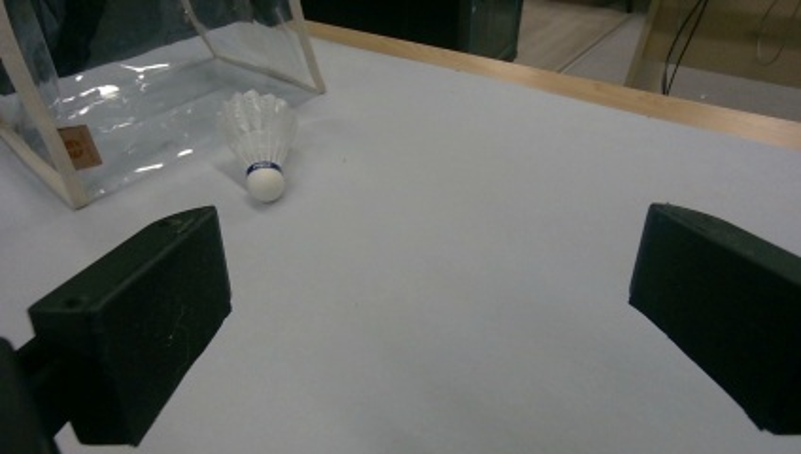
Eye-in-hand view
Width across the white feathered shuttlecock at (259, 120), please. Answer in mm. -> About 43 millimetres across.
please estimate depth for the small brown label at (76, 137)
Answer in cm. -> 29.2 centimetres from the camera.
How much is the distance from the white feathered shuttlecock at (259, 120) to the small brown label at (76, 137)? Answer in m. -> Just about 0.129 metres.
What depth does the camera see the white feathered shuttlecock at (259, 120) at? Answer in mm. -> 306 millimetres.
